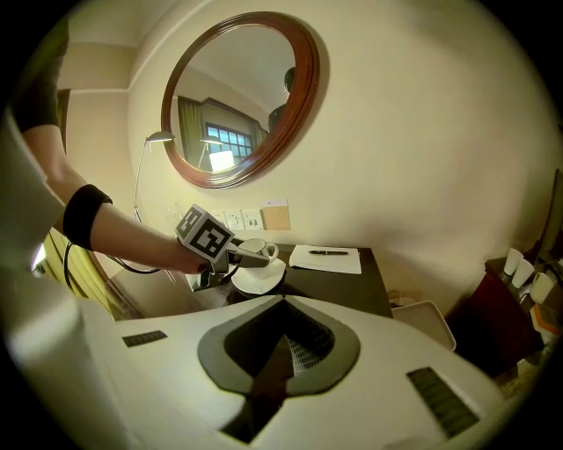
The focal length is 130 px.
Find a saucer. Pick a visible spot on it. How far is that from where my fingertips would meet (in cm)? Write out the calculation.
Where the fingertips would meet: pixel (275, 289), depth ≈ 10.7 cm
Saucer: pixel (247, 283), depth ≈ 33.4 cm
Forward = object depth - fingertip depth = 33.4 - 10.7 = 22.7 cm
Right of the fingertips ≈ -8.9 cm
Down from the fingertips ≈ 9.7 cm
Total distance = sqrt(forward^2 + right^2 + down^2) = sqrt(22.7^2 + (-8.9)^2 + 9.7^2) = 26.2 cm
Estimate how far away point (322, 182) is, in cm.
38.1
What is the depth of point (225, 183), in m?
0.469
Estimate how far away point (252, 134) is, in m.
0.371
